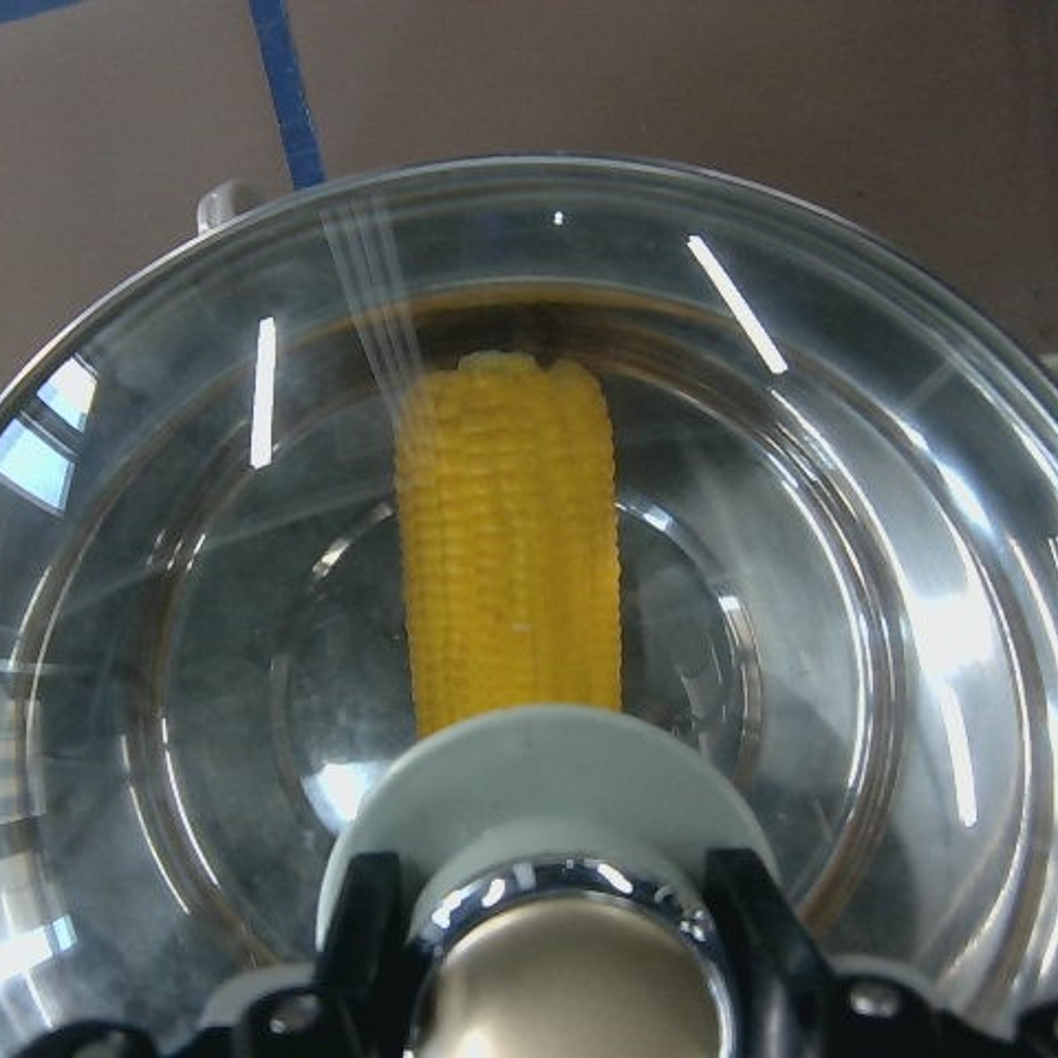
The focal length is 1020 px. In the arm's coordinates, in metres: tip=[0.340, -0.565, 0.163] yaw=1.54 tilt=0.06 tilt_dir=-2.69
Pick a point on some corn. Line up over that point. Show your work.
Corn: at (505, 490)
Going straight down, the gripper lands at: (551, 905)
Offset right in the image ≈ -0.006 m
Offset up in the image ≈ 0.065 m
Image right, in the arm's axes = (cos(yaw), sin(yaw)) = (cos(1.54), sin(1.54)) = (0.031, 1.000)
Image up, in the arm's axes = (-sin(yaw), cos(yaw)) = (-1.000, 0.031)
Move = offset right * image right + offset up * image up = -0.006 * (0.031, 1.000) + 0.065 * (-1.000, 0.031) = (-0.065, -0.004) m
New position = tip + move = (0.340, -0.565) + (-0.065, -0.004) = (0.275, -0.569) m
Length of the move = sqrt((-0.065)^2 + (-0.004)^2) = 0.065 m
Lined up already (within 0.02 m)? 0.065 >= 0.02, so no
